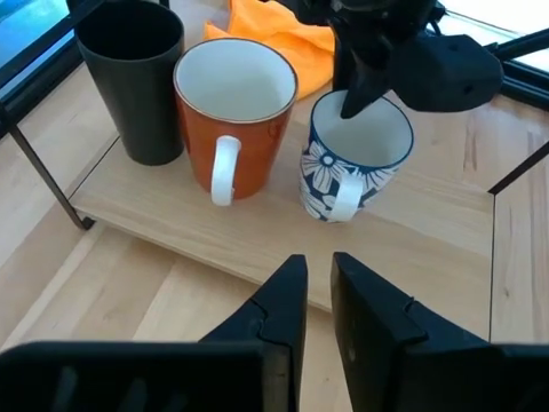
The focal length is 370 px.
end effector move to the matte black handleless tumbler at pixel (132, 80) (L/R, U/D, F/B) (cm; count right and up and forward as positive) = (-12, 5, 19)
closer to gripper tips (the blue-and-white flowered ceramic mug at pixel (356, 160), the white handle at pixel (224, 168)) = white handle
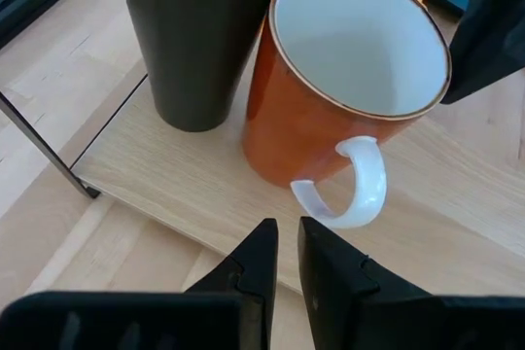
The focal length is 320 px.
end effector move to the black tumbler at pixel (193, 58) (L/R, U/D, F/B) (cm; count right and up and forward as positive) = (-4, 6, 8)
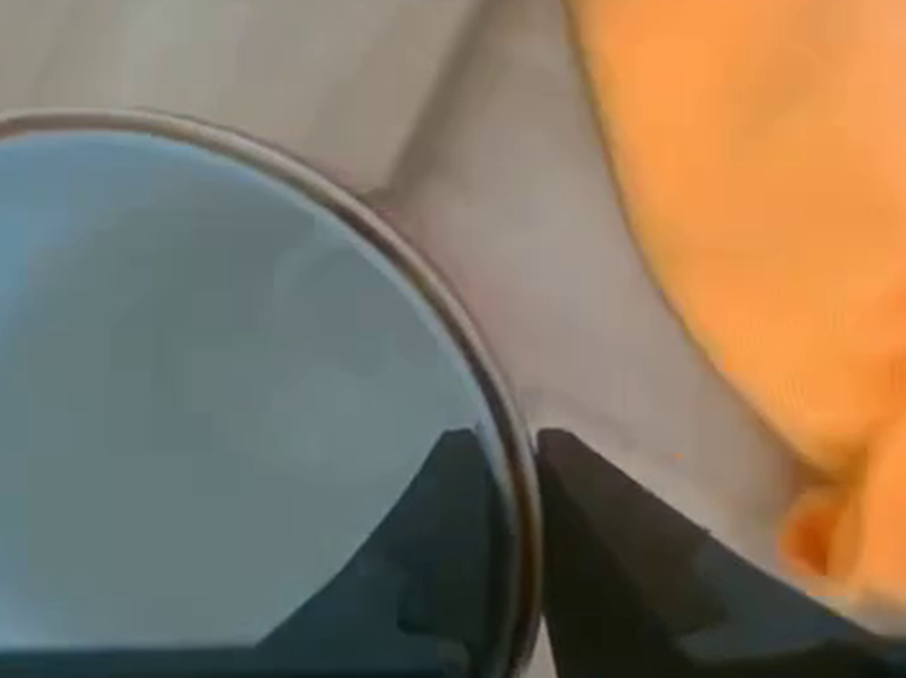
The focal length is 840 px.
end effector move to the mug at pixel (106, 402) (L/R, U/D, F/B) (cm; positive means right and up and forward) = (-5, 1, 0)
